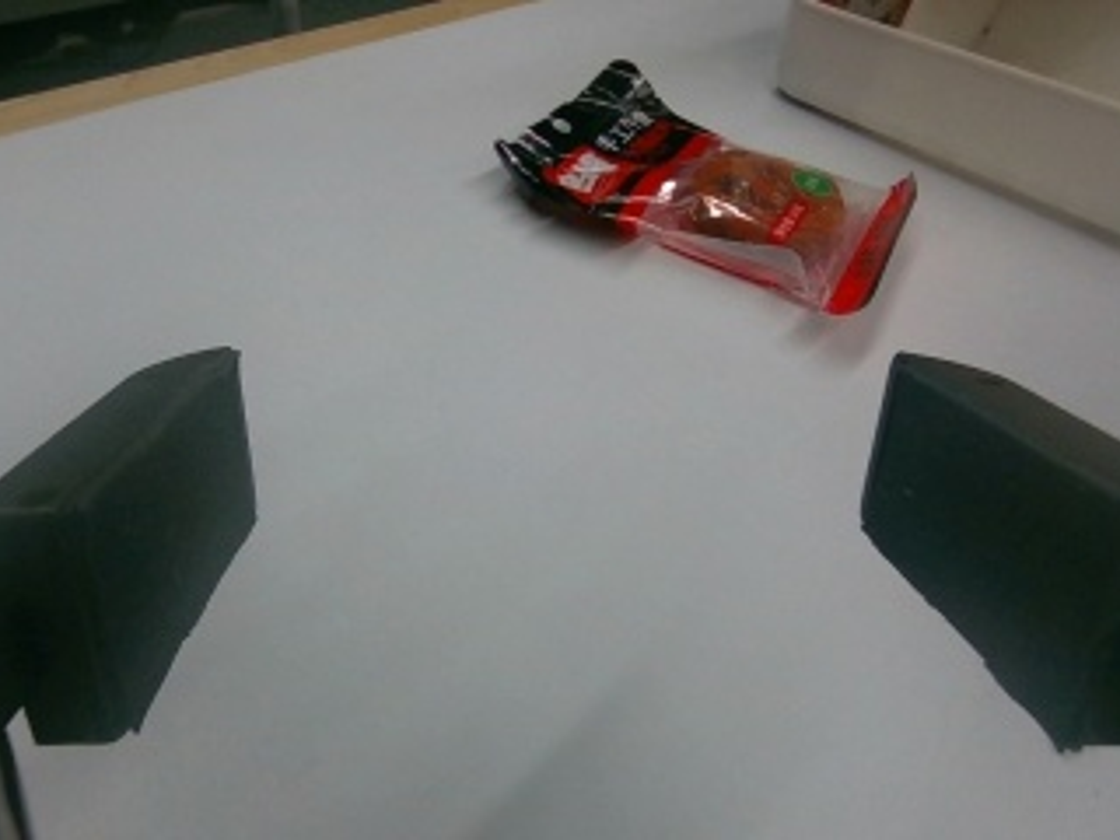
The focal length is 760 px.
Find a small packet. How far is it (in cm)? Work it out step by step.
Position in the image: (617, 162)
Opposite edges: (547, 119), (883, 258)
Size in pixels = sqrt((883 - 547)**2 + (258 - 119)**2) = 364 px
Physical size ~ 15.0 cm
Distance = focal length * physical size / size in pixels = 760 * 15.0 / 364 = 31.3 cm
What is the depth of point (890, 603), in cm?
19.4
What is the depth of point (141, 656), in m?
0.072
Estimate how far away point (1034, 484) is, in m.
0.066
